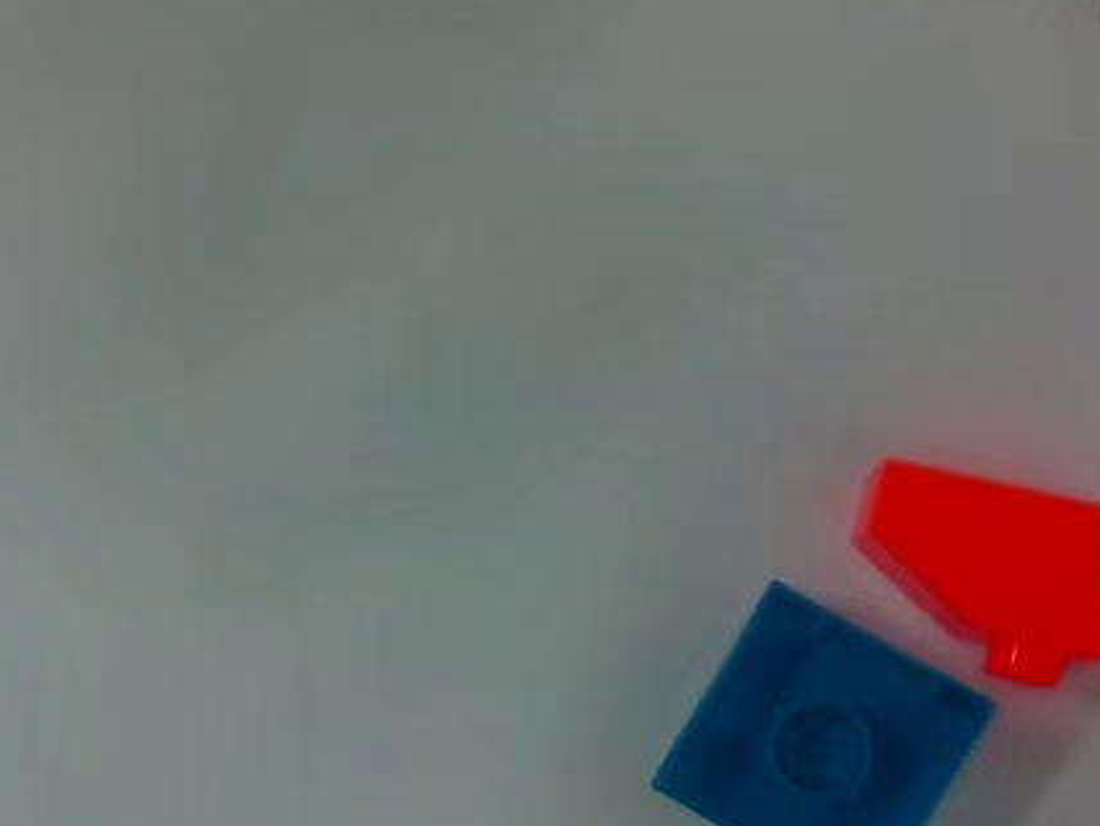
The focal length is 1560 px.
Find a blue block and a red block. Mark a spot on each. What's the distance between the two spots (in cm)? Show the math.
Blue block: pixel (824, 747), depth ≈ 20.6 cm
Red block: pixel (1018, 568), depth ≈ 20.2 cm
Offset across the image ≈ 3.3 cm
Depth offset = 20.6 - 20.2 = 0.4 cm
Total distance = sqrt(offset across the image^2 + depth offset^2) = sqrt(3.3^2 + 0.4^2) = 3.3 cm
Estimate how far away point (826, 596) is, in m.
0.215
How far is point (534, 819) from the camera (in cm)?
21.8
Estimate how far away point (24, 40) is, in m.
0.243
